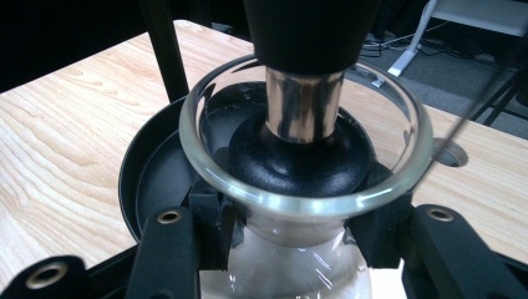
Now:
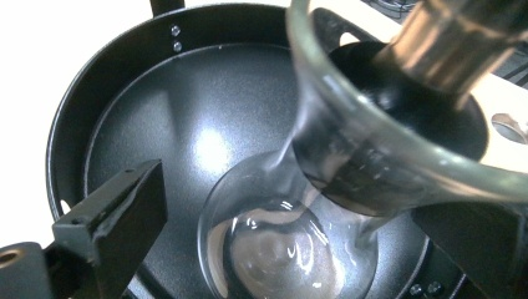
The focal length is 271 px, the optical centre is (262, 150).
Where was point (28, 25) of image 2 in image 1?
[90, 118]
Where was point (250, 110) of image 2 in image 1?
hidden
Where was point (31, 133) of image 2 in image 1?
[100, 186]
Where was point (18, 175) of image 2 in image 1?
[95, 211]
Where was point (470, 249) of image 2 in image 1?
on the gripper
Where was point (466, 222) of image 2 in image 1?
on the gripper
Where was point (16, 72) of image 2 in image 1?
[87, 149]
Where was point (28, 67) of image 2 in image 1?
[93, 145]
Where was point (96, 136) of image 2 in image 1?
[140, 182]
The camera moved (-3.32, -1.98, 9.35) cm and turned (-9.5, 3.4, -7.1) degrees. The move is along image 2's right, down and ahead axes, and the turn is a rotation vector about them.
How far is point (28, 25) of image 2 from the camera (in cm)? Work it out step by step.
In image 1: (90, 118)
Lens distortion: small
Corrected for the turn = (90, 118) rotated by (9.5, -3.4, 7.1) degrees = (67, 45)
Disparity in x = 67 - 28 = 39 px
Pixels from centre = 67 - 262 = -195 px
Depth = (focal length · move right - pixels from centre · move ahead) / disparity = (271 · (-3.32) - (-195) · 9.35) / 39 = (-899.72 - (-1823.25)) / 39 = 923.53 / 39 = 23.7 cm
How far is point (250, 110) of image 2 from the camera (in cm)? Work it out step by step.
In image 1: hidden, so can't triangulate
Estimated depth ≈ 22.0 cm
